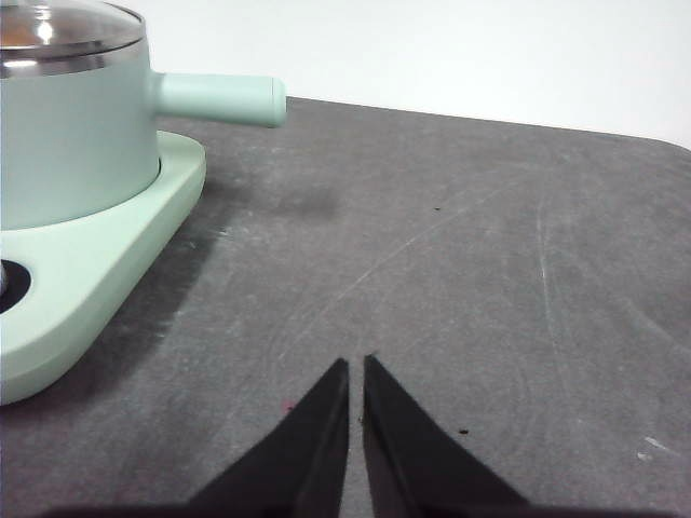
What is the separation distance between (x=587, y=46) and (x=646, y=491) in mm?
580

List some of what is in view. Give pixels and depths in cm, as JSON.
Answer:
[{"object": "table", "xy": [486, 271], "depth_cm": 37.4}]

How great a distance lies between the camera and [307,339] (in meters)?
0.294

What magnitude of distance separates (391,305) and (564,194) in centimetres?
28.0

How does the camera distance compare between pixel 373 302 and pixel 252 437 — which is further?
pixel 373 302

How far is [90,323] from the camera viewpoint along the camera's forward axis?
23.1 centimetres

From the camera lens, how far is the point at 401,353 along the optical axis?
0.959 feet

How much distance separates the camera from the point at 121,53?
0.263m

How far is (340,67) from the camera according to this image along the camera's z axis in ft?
2.217

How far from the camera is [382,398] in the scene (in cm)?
9.7

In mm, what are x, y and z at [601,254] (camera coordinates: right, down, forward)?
(209, -3, 413)

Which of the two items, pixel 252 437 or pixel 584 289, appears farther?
pixel 584 289

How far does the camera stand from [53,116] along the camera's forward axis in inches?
9.59

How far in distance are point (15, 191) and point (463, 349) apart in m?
0.263

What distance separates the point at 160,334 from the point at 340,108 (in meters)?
0.472

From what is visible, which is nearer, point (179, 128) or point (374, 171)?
point (374, 171)

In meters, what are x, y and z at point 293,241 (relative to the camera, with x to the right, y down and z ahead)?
(-0.048, -0.013, 0.382)

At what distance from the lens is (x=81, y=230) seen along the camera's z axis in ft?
0.878
